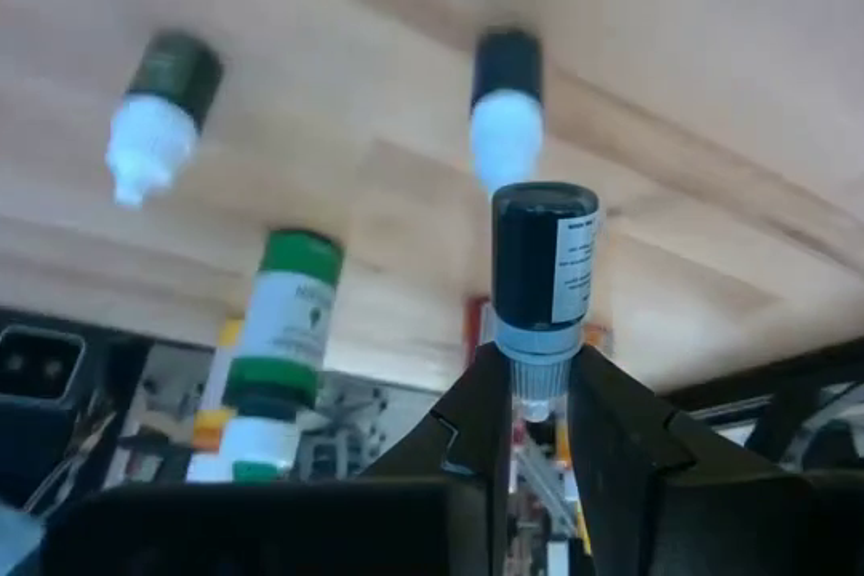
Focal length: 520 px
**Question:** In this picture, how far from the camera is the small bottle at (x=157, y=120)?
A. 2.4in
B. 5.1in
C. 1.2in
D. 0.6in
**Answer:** B.

